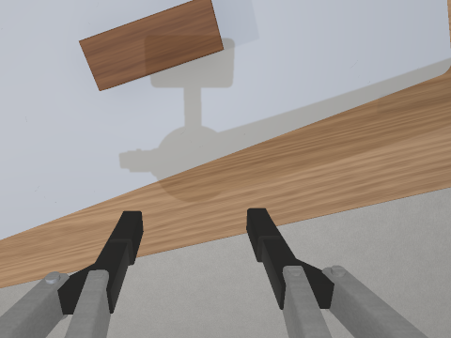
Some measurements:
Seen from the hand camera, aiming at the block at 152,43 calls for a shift up.
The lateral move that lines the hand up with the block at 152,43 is 0.03 m to the left.
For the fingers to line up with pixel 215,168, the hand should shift 0.02 m to the right.
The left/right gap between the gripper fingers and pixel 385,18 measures 0.16 m to the right.
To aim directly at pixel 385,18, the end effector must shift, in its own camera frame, up.
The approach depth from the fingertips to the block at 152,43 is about 0.11 m.
